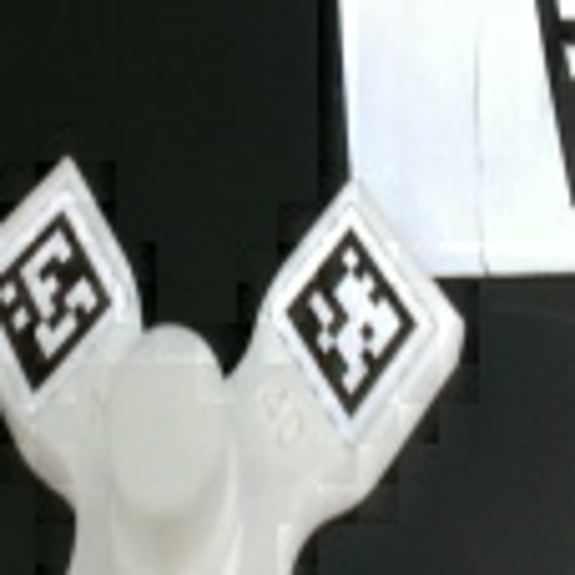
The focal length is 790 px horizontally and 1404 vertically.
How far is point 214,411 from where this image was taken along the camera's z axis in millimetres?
126

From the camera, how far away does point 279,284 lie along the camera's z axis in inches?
6.63

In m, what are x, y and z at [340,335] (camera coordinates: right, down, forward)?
(0.011, 0.006, 0.164)

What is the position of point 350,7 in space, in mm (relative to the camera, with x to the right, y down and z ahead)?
(17, -42, 214)

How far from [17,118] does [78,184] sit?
0.119 ft

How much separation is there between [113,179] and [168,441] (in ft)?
0.259

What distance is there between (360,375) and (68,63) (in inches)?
3.77

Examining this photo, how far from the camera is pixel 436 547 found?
0.531 feet

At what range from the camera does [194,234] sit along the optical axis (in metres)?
0.188

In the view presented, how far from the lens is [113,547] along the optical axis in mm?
132

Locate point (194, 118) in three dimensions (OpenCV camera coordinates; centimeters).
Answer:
(-2.4, -2.4, 20.0)

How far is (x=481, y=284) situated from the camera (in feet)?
0.603

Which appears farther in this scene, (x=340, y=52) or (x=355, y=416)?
(x=340, y=52)

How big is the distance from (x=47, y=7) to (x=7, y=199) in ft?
0.126

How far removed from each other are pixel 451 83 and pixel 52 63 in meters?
0.103

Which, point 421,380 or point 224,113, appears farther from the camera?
point 224,113

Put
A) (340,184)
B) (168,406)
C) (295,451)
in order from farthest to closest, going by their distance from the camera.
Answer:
(340,184) > (295,451) > (168,406)

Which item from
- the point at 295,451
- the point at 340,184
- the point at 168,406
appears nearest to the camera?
the point at 168,406

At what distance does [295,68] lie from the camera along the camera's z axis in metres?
0.206

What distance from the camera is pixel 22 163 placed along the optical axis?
19.5 cm

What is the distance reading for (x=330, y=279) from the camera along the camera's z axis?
16.9 cm

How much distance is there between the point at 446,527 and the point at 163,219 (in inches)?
2.99
